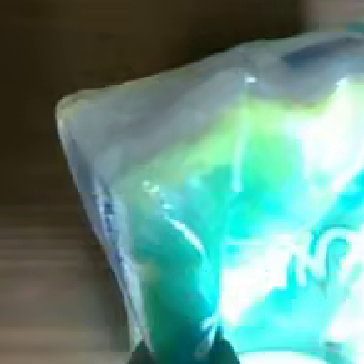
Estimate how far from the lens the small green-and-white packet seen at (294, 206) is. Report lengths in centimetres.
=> 8.7 centimetres
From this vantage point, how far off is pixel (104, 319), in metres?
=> 0.118 metres
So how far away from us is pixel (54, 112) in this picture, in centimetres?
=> 9.9 centimetres
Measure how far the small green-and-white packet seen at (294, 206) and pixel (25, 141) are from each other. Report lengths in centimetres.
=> 5.0 centimetres
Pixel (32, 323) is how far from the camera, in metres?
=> 0.115 metres
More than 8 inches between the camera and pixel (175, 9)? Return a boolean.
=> False
